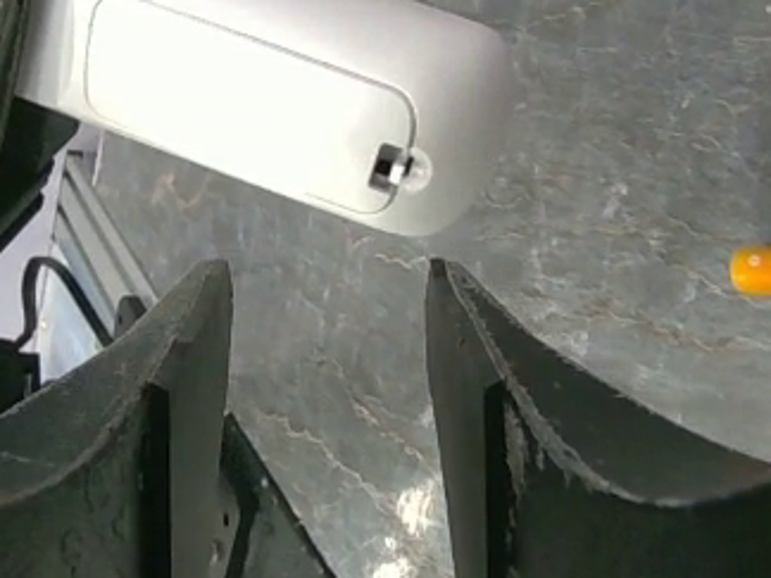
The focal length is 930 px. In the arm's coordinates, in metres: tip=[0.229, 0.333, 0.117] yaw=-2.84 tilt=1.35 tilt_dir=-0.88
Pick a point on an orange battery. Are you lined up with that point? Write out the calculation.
Orange battery: at (767, 272)
Where the gripper would land if lowered straight down: (751, 307)
Offset right in the image ≈ 0.011 m
Offset up in the image ≈ 0.006 m
Image right, in the arm's axes = (cos(yaw), sin(yaw)) = (cos(-2.84), sin(-2.84)) = (-0.955, -0.297)
Image up, in the arm's axes = (-sin(yaw), cos(yaw)) = (0.297, -0.955)
Move = offset right × image right + offset up × image up = 0.011 × (-0.955, -0.297) + 0.006 × (0.297, -0.955) = (-0.009, -0.009) m
New position = tip + move = (0.229, 0.333) + (-0.009, -0.009) = (0.220, 0.324) m
Distance to move = √((-0.009)² + (-0.009)²) = 0.013 m
Lined up (within 0.02 m)? 0.013 < 0.02, so yes
